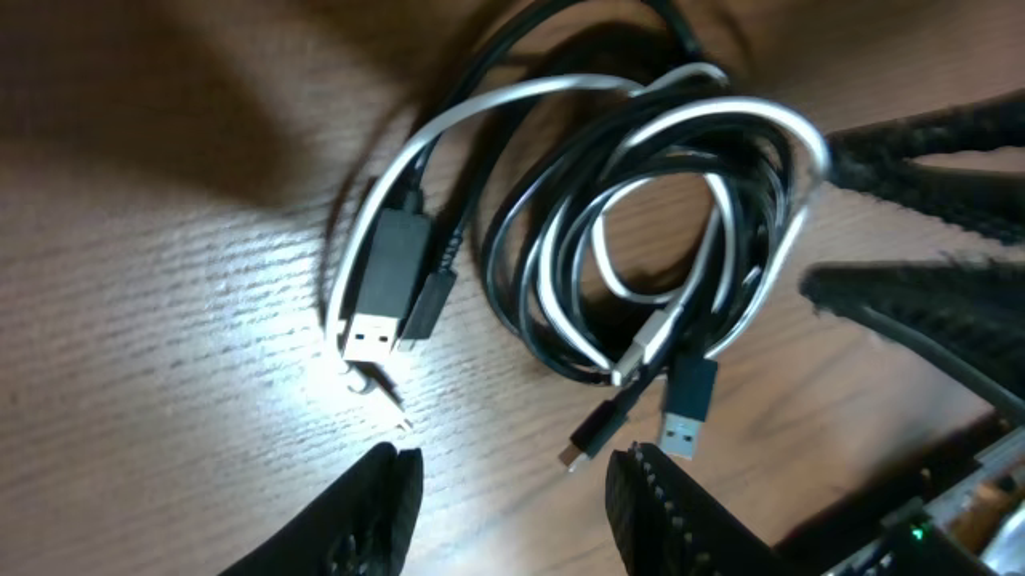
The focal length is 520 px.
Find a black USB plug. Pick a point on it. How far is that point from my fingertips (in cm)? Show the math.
Where the fingertips would meet: pixel (510, 472), depth ≈ 9.5 cm
Black USB plug: pixel (692, 370), depth ≈ 17.0 cm
Forward = object depth - fingertip depth = 17.0 - 9.5 = 7.5 cm
Right of the fingertips ≈ 5.9 cm
Down from the fingertips ≈ -0.7 cm
Total distance = sqrt(forward^2 + right^2 + down^2) = sqrt(7.5^2 + 5.9^2 + (-0.7)^2) = 9.6 cm
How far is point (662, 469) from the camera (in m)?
0.081
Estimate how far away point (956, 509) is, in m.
0.427
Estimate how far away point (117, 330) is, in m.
0.113
